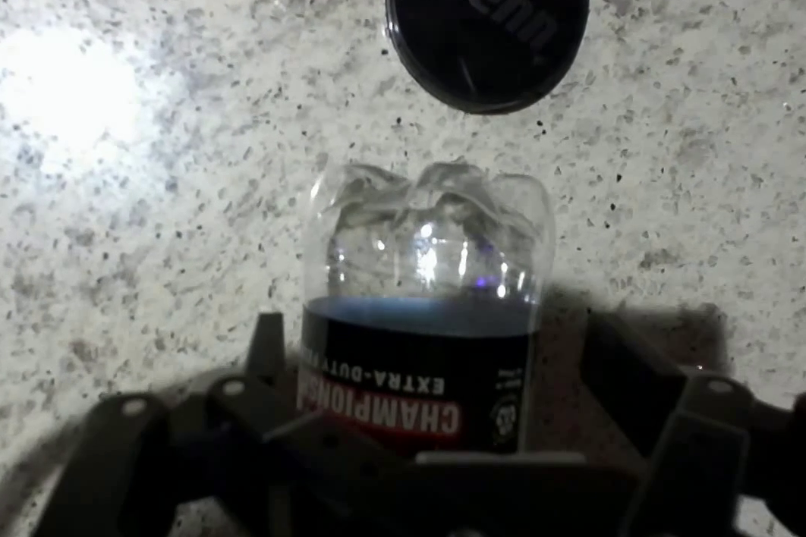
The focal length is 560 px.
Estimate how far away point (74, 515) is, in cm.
8.2
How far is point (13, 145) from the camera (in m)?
0.20
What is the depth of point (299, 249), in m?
0.21
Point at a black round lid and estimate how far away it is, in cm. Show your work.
Location: (490, 47)
Endpoints: (397, 54), (576, 54)
Apparent size = 576 - 397 = 179 px
Physical size: about 7.0 cm
Distance = focal length * physical size / apparent size = 560 * 7.0 / 179 = 21.9 cm
